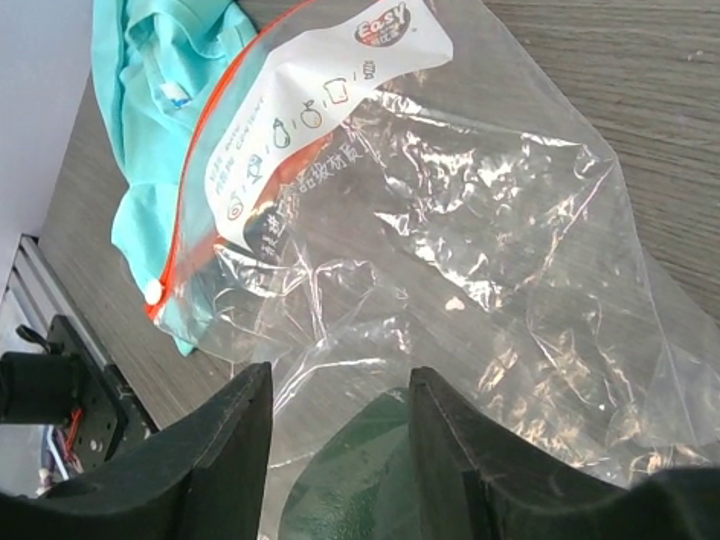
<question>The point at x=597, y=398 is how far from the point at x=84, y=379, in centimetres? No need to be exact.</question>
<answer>44</answer>
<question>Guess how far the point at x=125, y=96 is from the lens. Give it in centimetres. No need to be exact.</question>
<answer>56</answer>
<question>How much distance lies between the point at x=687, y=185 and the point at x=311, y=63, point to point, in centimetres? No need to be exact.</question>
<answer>15</answer>
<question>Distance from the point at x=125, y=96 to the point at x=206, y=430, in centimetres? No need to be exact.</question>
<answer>54</answer>
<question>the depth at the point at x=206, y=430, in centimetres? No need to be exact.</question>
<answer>10</answer>
